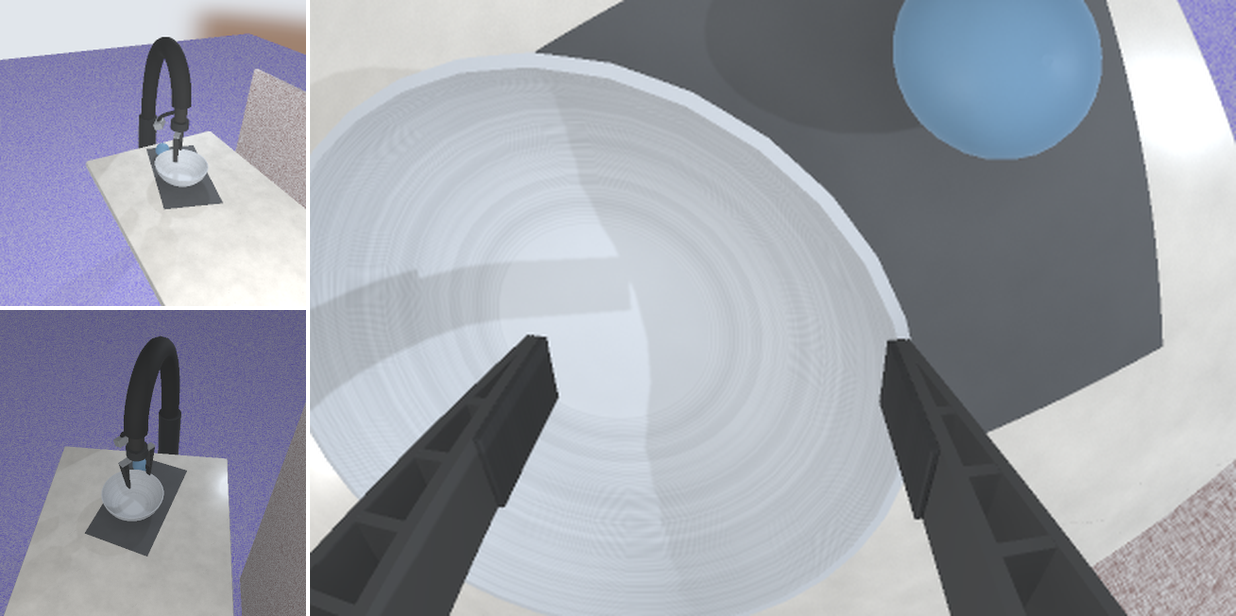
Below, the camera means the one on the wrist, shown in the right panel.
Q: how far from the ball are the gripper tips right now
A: 95mm
